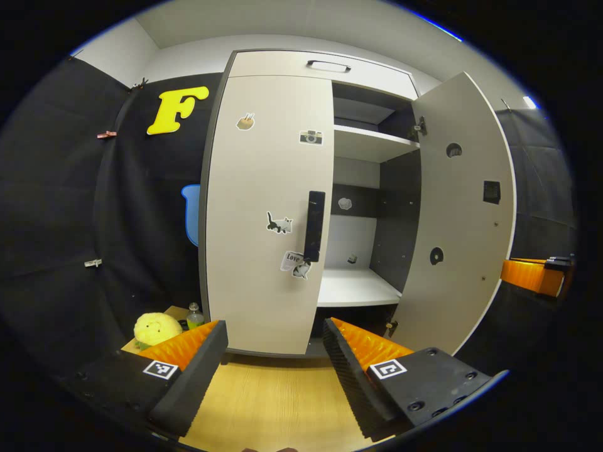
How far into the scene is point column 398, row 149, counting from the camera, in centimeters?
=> Around 48.1 cm.
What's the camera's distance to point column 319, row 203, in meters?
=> 0.362 m, roughly.
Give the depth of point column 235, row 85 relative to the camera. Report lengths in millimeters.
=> It's roughly 352 mm from the lens.
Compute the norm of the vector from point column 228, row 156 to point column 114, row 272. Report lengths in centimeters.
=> My estimate is 92.2 cm.
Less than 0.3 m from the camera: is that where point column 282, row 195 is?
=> No
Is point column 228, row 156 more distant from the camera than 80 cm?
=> No
